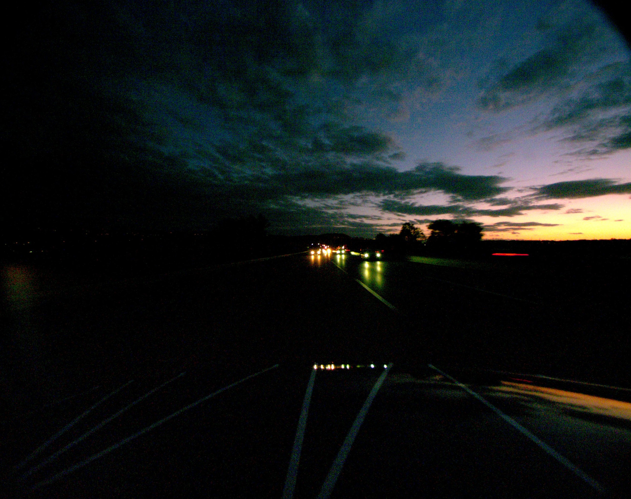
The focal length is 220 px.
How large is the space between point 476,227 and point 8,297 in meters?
57.6

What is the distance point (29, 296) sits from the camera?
5098mm

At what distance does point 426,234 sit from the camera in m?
73.0

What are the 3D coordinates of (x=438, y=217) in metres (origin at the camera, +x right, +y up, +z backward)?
(32.30, 9.04, -58.74)

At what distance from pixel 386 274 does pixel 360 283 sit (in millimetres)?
3752

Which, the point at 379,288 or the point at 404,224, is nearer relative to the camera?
the point at 379,288

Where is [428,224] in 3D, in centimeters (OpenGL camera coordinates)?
(3034, 743, -6022)

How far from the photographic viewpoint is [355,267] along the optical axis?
1906cm

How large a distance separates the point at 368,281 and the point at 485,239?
159 feet

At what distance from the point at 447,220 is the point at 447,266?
155 feet

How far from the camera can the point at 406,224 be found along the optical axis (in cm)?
7758

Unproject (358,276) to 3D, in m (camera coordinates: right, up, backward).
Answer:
(2.40, -1.44, -12.79)

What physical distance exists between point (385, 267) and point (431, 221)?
162 ft

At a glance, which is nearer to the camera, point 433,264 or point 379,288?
point 379,288

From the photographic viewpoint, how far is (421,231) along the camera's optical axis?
239 feet

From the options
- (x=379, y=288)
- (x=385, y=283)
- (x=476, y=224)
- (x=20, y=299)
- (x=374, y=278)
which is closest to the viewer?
(x=20, y=299)

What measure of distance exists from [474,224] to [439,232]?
11074 mm

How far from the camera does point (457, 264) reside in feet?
51.8

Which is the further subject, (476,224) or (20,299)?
(476,224)

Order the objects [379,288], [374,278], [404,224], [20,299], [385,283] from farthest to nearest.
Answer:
[404,224] → [374,278] → [385,283] → [379,288] → [20,299]

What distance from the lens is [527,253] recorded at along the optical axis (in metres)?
19.9

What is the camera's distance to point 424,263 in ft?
66.4

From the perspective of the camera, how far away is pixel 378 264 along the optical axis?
2175 cm
